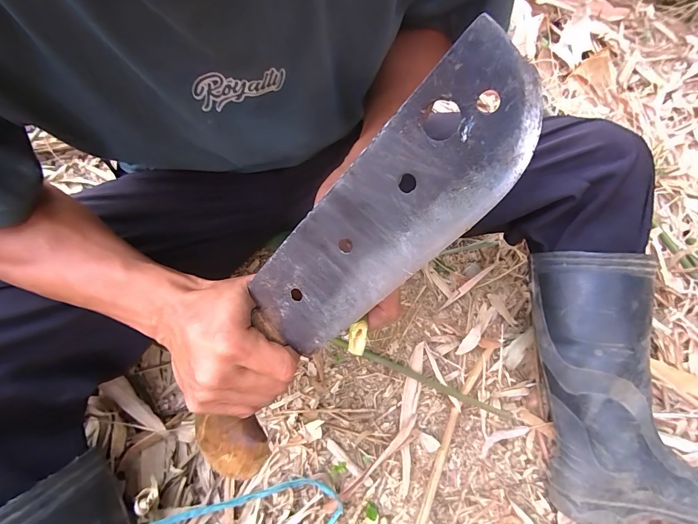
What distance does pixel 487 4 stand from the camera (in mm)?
269

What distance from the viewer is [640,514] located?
441mm

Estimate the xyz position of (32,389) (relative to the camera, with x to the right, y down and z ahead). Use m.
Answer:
(-0.279, 0.112, 0.313)

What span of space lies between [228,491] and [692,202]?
102.2 cm

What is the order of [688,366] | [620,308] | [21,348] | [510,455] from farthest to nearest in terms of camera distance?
[688,366], [510,455], [620,308], [21,348]

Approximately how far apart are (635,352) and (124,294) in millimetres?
576

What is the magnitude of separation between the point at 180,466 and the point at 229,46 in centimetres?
45.3

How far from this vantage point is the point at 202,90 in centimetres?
24.9

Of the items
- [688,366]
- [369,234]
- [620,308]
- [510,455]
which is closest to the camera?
[369,234]

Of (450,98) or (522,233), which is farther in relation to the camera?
(522,233)

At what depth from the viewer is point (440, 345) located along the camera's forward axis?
549 millimetres

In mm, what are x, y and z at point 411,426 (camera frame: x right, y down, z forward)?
(87, 226, 480)

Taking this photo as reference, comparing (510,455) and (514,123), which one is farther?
(510,455)

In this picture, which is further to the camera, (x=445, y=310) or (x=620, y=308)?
(x=445, y=310)

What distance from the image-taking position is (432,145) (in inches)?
7.00

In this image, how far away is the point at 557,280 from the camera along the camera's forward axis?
0.483 meters

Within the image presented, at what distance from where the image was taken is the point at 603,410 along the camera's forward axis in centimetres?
44.7

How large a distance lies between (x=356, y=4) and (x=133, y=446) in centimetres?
51.5

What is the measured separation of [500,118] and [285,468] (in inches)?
17.91

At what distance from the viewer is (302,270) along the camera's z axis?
23.2cm

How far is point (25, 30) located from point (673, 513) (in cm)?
76.6

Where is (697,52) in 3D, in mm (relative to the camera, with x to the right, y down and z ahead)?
(985, -595, 974)

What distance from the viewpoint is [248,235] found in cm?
47.5
